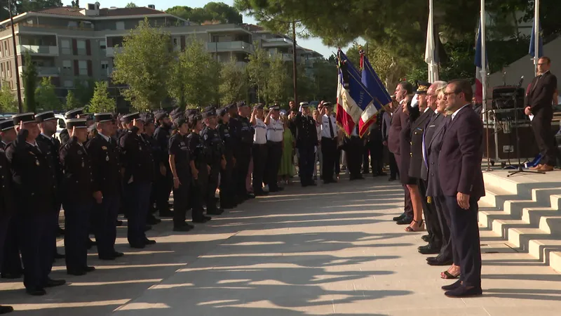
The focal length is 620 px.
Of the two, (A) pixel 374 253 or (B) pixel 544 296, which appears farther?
(A) pixel 374 253

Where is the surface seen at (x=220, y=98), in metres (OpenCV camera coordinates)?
(-5.39, -5.33, 56.03)

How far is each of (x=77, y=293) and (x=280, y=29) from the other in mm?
15759

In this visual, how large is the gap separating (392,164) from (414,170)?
314 inches

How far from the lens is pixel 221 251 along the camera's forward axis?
9.00 metres

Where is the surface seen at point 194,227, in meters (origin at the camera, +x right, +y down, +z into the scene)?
(-1.56, 1.27, 11.31)

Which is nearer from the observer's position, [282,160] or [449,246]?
[449,246]

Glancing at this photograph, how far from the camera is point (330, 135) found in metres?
16.4

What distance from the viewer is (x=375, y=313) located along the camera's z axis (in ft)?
18.7

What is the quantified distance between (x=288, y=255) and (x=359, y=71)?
28.4ft

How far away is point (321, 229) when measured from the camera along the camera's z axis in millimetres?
10117

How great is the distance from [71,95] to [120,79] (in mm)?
21635

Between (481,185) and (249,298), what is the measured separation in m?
2.61

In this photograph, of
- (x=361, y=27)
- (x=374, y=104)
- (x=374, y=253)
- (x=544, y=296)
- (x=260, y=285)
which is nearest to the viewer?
(x=544, y=296)

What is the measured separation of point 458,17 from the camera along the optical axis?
21.5 meters

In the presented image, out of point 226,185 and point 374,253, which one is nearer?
point 374,253

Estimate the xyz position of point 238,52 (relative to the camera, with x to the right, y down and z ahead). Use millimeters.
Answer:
(-5314, -13442, 79375)

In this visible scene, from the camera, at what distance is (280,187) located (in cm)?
1591

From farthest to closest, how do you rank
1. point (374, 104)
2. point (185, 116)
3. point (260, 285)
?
point (374, 104), point (185, 116), point (260, 285)

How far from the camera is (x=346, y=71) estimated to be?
14.8 meters

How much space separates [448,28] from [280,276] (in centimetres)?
1744

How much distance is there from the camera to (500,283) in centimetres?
639

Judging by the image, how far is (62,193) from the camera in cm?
820
